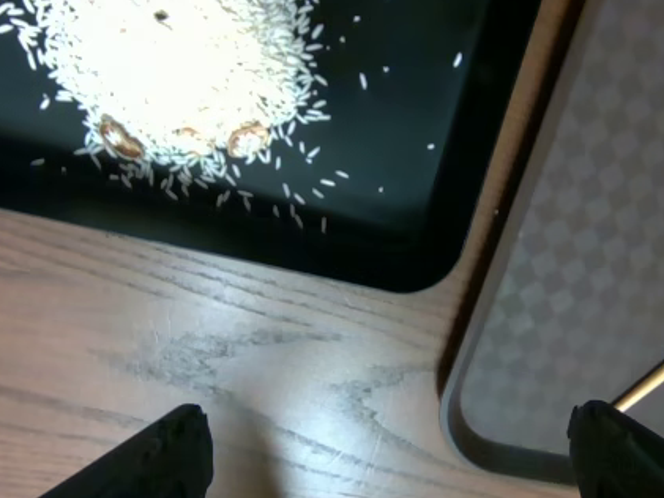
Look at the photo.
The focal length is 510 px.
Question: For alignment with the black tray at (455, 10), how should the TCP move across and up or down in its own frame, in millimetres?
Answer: Move the gripper 31 mm to the right and 68 mm up.

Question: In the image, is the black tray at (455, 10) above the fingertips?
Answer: Yes.

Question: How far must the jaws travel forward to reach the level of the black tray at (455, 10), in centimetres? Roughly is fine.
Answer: Still 18 cm.

